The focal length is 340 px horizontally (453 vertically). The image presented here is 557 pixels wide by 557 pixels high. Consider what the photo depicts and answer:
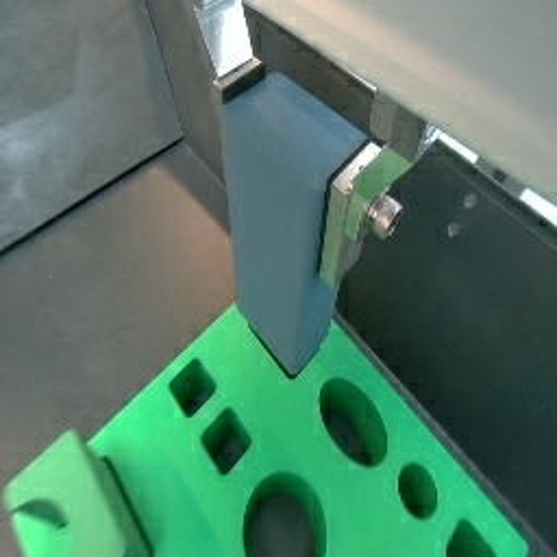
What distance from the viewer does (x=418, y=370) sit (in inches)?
11.75

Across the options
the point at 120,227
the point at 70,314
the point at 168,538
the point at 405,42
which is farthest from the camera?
the point at 120,227

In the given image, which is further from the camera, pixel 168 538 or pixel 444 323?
pixel 444 323

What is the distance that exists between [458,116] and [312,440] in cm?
20.1

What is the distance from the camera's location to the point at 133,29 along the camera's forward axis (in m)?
0.412

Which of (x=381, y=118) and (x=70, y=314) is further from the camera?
(x=70, y=314)

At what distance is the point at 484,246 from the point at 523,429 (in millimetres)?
110

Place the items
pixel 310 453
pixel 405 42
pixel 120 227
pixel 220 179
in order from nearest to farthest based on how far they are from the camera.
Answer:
pixel 405 42 < pixel 310 453 < pixel 120 227 < pixel 220 179

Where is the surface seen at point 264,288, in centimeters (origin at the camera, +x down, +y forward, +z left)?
(0.4, 16.6, 0.4)

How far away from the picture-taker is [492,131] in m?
0.064

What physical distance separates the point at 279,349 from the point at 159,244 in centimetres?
22.9

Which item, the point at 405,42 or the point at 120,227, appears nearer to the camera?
the point at 405,42

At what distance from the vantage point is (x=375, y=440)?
10.27 inches

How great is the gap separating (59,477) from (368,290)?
0.251 m

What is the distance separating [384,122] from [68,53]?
0.413 m

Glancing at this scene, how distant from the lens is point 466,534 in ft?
0.741

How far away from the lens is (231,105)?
13.0 centimetres

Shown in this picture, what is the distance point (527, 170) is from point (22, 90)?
1.469 ft

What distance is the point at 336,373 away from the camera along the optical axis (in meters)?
0.260

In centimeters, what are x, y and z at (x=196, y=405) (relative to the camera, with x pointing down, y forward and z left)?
(8.1, 28.9, 6.4)

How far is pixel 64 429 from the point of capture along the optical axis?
0.905ft

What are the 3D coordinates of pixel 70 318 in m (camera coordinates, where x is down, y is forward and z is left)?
(0.029, 0.321, 0.192)

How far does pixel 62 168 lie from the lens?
0.373 metres
